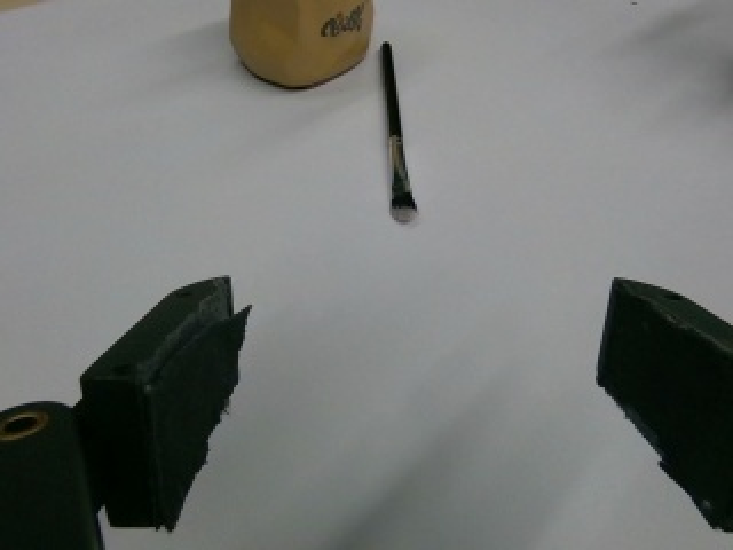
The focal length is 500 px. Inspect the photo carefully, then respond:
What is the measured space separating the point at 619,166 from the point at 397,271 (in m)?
0.145

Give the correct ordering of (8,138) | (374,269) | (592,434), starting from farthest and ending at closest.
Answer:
(8,138) > (374,269) > (592,434)

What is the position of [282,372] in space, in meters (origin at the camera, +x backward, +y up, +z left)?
(-0.177, -0.034, 0.029)

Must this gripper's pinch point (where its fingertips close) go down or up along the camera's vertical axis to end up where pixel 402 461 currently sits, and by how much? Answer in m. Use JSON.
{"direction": "down", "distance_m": 0.052}

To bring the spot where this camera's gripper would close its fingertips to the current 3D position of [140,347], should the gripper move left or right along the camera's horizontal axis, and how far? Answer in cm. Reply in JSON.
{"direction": "left", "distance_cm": 4.4}

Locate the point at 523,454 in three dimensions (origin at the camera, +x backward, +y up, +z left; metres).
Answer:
(-0.163, -0.059, -0.052)

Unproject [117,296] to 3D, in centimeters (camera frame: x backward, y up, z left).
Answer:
(-19.3, -0.8, 9.6)

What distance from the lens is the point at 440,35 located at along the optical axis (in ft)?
1.116

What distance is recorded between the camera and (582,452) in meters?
0.164

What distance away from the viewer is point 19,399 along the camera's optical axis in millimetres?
165

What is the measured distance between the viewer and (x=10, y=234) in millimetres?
209

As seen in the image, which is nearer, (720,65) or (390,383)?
(390,383)

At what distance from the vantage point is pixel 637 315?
0.085 m

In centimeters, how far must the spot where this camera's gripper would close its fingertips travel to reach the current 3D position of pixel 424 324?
8.1

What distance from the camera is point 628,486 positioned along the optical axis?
15.8 cm

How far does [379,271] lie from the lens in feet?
0.681

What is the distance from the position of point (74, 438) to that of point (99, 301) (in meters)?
0.147

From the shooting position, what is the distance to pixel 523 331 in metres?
0.193

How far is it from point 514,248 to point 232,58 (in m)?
0.208

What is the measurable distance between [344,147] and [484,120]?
0.084m

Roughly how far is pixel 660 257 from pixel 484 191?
0.279 ft

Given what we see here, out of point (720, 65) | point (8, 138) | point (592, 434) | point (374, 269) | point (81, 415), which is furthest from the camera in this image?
point (720, 65)

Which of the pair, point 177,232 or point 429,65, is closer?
point 177,232

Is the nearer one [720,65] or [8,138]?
[8,138]

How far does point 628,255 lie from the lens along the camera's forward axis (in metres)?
0.221

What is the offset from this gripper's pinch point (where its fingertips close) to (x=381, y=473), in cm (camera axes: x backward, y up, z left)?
(-4.3, -5.5, 0.7)

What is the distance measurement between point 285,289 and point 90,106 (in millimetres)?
164
